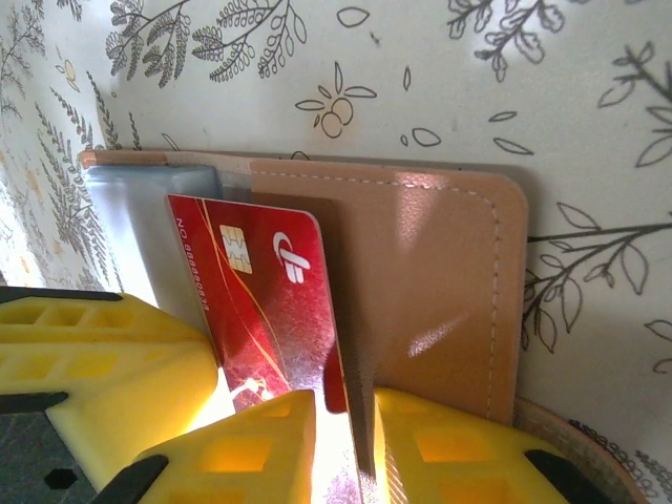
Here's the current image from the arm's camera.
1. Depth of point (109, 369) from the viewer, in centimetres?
10
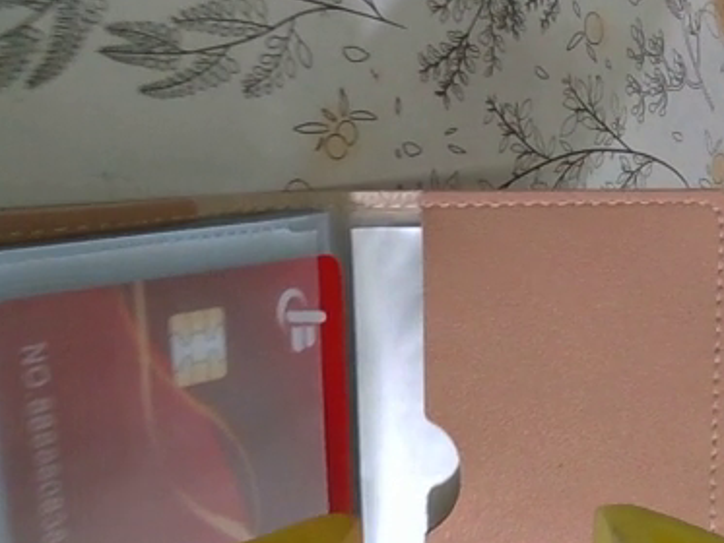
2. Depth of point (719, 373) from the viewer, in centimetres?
13
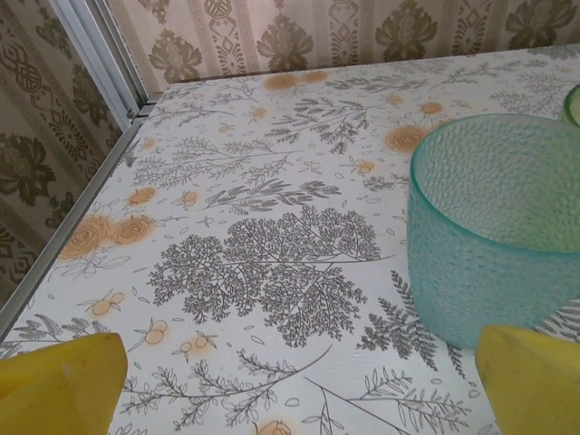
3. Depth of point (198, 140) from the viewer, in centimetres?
35
